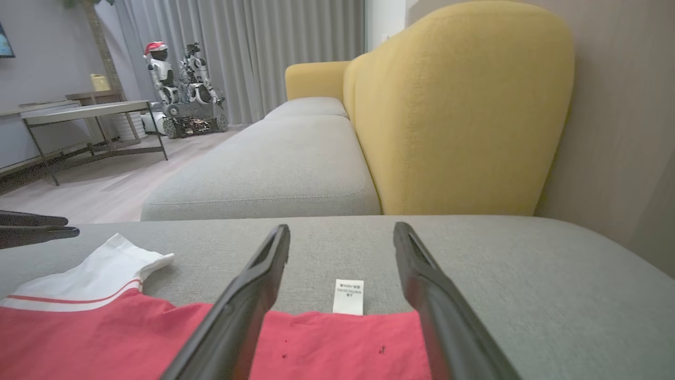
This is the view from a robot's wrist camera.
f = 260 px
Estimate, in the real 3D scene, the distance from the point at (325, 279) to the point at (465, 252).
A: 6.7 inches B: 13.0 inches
A
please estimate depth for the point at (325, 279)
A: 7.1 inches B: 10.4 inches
B
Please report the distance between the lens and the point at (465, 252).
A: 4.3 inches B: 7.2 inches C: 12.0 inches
C
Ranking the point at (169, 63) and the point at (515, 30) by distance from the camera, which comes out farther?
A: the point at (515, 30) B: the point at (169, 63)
B
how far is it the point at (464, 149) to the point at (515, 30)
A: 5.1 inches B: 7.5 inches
B
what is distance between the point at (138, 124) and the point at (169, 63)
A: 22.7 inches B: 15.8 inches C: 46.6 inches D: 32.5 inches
D
